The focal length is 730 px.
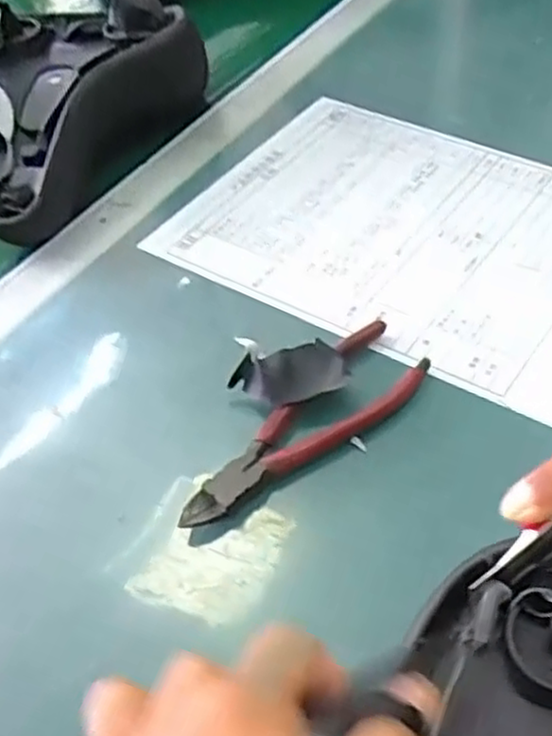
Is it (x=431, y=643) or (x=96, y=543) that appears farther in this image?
(x=96, y=543)

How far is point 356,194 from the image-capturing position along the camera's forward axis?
518 mm

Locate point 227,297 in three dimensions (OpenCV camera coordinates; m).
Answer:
(-0.026, -0.040, 0.465)

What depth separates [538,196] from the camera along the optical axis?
0.492 m

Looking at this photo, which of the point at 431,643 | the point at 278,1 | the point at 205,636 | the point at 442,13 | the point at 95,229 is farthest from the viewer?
the point at 278,1

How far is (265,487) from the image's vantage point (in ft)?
1.155

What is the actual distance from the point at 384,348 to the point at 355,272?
0.229ft

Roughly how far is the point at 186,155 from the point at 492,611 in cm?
43.4

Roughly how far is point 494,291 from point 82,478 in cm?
25.4

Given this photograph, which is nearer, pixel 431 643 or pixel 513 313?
pixel 431 643

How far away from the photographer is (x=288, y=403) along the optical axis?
0.380m

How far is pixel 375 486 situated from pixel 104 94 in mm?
343

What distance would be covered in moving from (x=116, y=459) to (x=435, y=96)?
0.506m

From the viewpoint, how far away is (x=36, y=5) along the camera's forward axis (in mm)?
1211

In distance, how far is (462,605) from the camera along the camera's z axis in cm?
25.3

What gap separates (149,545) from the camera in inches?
13.73

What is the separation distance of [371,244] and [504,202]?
95 millimetres

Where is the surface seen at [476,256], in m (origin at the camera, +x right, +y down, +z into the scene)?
(0.127, -0.068, 0.457)

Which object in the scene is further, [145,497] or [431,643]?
[145,497]

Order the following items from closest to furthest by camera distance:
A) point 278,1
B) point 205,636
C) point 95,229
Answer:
1. point 205,636
2. point 95,229
3. point 278,1

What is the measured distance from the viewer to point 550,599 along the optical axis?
23.0 centimetres

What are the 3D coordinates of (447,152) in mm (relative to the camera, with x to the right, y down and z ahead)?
(125, -151, 537)

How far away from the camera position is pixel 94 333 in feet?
1.500
